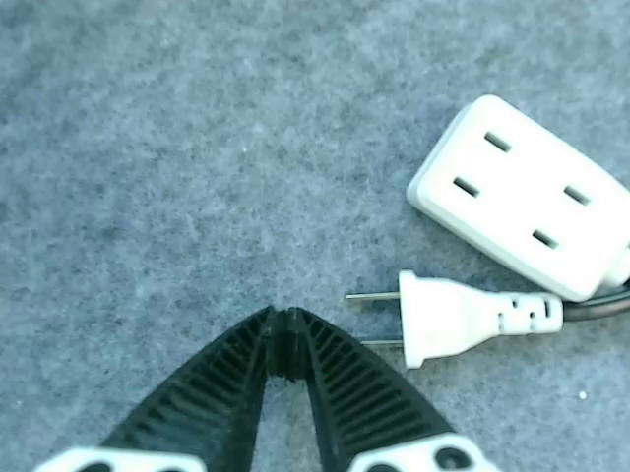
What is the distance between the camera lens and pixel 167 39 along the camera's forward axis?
0.398 feet

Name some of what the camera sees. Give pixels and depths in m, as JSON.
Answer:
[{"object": "white outlet block", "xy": [527, 237], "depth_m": 0.101}, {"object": "white two-prong plug", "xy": [463, 319], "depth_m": 0.107}]

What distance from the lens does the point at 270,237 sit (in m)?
0.121

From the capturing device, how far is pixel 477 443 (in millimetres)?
120

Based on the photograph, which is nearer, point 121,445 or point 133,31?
point 121,445

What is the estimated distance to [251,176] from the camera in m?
0.121

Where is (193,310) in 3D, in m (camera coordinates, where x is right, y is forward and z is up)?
(-0.037, 0.123, -0.020)

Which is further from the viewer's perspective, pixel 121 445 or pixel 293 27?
pixel 293 27

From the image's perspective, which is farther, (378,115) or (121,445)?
(378,115)

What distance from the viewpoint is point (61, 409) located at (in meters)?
0.125

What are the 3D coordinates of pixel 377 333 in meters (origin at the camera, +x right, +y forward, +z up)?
(0.014, 0.121, -0.027)

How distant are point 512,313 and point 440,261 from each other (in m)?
0.022

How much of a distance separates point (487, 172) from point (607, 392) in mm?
70

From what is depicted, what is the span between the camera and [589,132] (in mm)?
117

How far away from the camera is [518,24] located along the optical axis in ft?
0.384

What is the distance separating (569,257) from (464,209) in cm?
2.6

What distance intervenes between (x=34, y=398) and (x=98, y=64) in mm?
95

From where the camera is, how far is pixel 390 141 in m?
0.119
